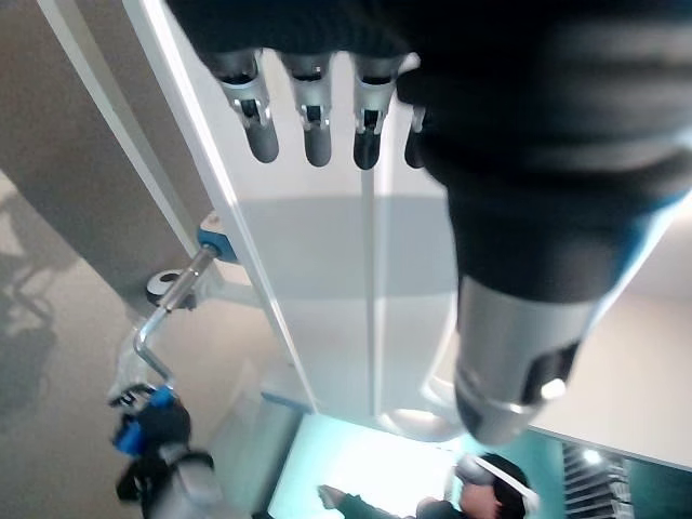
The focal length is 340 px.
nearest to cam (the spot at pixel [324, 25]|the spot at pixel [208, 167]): spot at pixel [324, 25]
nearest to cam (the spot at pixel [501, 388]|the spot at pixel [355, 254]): spot at pixel [501, 388]
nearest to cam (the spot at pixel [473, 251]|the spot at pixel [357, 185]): spot at pixel [473, 251]
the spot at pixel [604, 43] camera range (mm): 41
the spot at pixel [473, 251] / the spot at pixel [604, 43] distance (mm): 36
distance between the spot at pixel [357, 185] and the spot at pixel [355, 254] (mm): 68
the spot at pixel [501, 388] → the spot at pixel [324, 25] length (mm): 90
